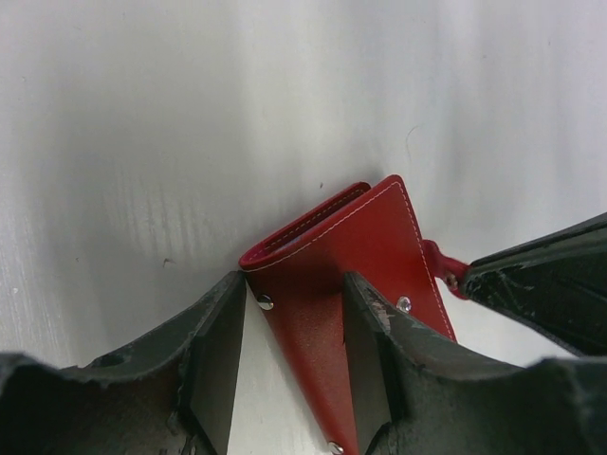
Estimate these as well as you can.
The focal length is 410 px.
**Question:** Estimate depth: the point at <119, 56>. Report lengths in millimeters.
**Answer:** 127 millimeters

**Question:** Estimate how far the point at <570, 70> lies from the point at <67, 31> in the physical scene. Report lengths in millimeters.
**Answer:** 313 millimeters

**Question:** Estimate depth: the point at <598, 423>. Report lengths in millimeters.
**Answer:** 30 millimeters

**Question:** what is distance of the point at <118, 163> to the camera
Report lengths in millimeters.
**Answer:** 128 millimeters

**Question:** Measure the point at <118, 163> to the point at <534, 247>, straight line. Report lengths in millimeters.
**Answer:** 149 millimeters

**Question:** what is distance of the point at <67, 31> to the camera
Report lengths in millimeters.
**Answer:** 119 millimeters

